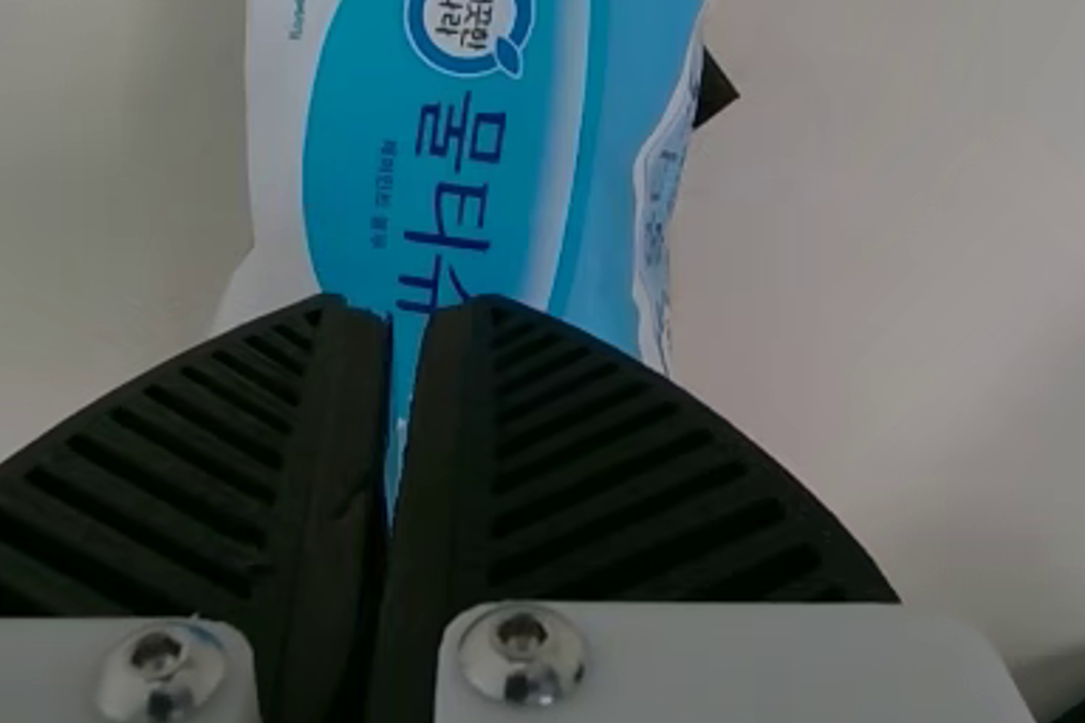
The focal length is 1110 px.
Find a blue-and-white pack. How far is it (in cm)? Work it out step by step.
Pixel: (470, 91)
Edge pixels: (246, 101), (688, 133)
Span in pixels = √((688 - 246)² + (133 - 101)²) = 443 px
Physical span ≈ 7.1 cm
Depth = focal length × physical span / span in pixels = 1110 × 7.1 / 443 = 17.8 cm
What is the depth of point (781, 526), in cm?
8.6
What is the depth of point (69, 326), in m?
0.23
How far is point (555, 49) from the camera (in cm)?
16.8
